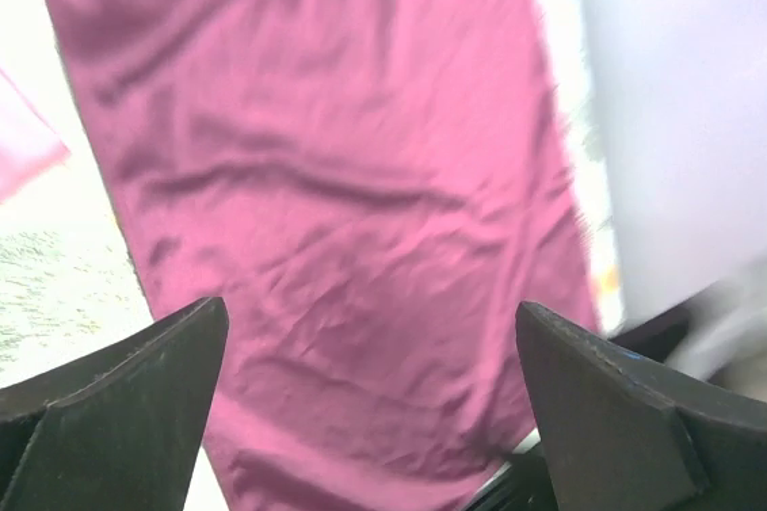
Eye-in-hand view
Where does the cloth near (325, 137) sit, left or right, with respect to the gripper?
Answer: Left.
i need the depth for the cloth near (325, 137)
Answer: 40 centimetres.
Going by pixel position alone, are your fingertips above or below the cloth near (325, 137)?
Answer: Below.
